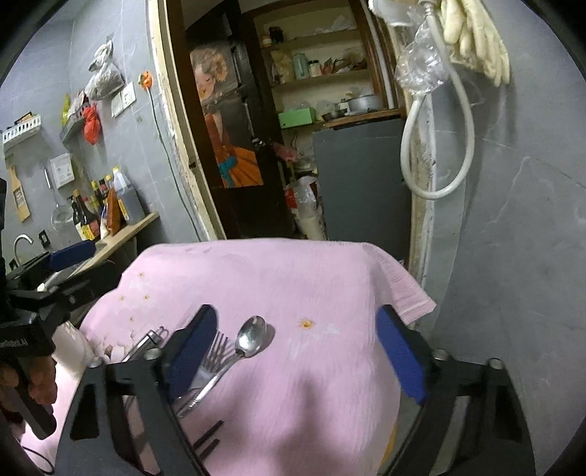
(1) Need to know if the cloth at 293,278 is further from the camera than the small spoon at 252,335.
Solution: Yes.
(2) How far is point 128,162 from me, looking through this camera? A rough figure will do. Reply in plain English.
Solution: About 678 millimeters from the camera.
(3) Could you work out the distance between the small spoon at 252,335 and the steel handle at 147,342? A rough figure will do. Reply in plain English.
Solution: About 139 millimeters.
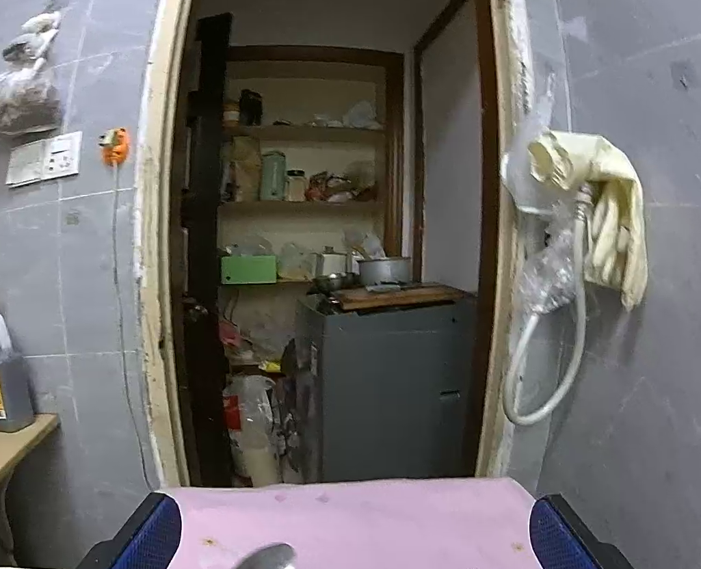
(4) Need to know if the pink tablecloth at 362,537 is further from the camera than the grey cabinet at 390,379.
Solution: No.
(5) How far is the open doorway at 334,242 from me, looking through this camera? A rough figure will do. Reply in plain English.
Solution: About 2095 millimeters from the camera.
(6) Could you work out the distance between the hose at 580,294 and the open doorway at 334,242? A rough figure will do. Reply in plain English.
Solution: About 1523 millimeters.
